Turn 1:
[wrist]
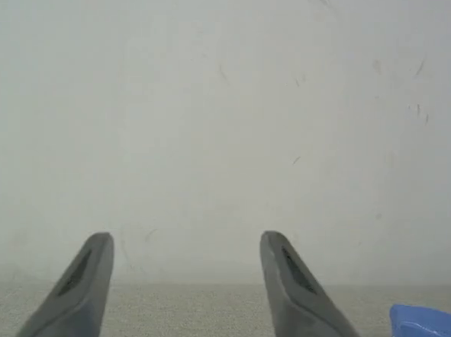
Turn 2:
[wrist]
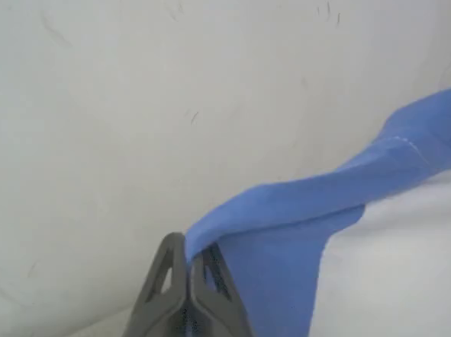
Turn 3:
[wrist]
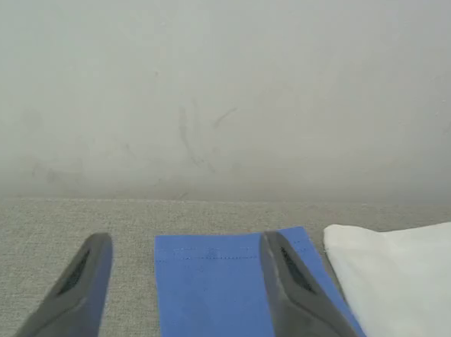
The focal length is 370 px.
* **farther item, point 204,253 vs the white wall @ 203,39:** white wall @ 203,39
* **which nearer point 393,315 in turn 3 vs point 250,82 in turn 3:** point 393,315 in turn 3
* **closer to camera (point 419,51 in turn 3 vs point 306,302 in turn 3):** point 306,302 in turn 3
